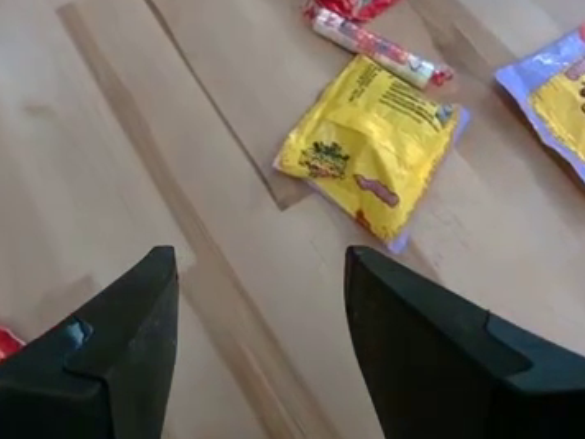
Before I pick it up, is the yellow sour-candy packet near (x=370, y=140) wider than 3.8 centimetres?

Yes

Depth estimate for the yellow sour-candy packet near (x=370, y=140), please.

23.3 centimetres

